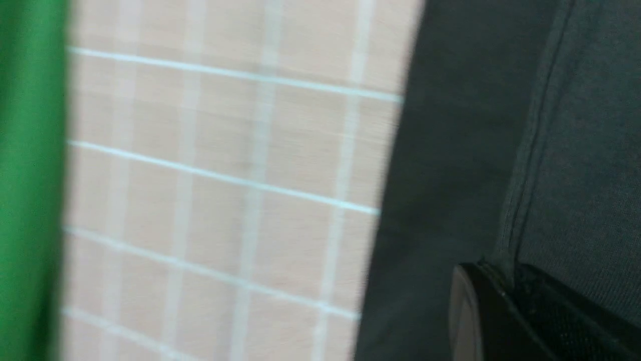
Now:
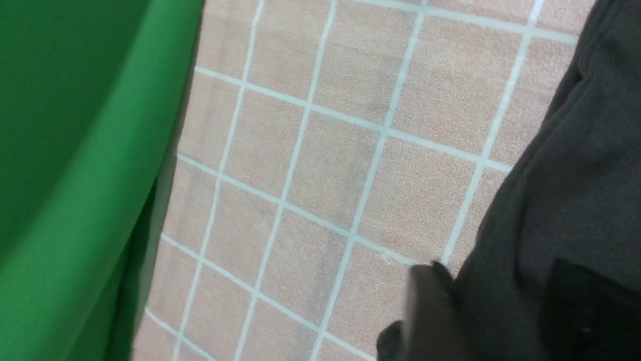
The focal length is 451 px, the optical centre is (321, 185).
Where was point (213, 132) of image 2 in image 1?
[102, 203]
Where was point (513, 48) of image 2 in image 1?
[347, 105]
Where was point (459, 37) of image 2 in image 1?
[303, 99]
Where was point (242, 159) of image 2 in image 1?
[134, 225]
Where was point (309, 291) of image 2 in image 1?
[215, 341]
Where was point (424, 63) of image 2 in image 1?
[280, 124]
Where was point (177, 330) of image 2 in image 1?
out of view
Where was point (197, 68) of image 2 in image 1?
[77, 142]
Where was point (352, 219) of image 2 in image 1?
[242, 268]
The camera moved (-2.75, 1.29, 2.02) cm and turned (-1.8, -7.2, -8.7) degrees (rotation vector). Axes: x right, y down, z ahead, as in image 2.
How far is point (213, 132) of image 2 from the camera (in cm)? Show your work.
Match in image 1: (102, 203)
Lens distortion: small
Corrected for the turn = (102, 203) rotated by (1.8, 7.2, 8.7) degrees = (169, 161)
Shift in x = 169 - 213 = -44 px
Pixels from centre = 169 - 321 = -152 px
Depth = (focal length * move right - pixels from centre * move ahead) / shift = (451 * (-2.75) - (-152) * 2.02) / (-44) = (-1240.25 - (-307.04)) / (-44) = -933.21 / (-44) = 21.2 cm
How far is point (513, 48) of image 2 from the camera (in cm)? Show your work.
Match in image 1: (347, 105)
Lens distortion: small
Corrected for the turn = (347, 105) rotated by (1.8, 7.2, 8.7) degrees = (418, 98)
Shift in x = 418 - 513 = -95 px
Pixels from centre = 418 - 321 = 97 px
Depth = (focal length * move right - pixels from centre * move ahead) / shift = (451 * (-2.75) - 97 * 2.02) / (-95) = (-1240.25 - 195.94) / (-95) = -1436.19 / (-95) = 15.1 cm
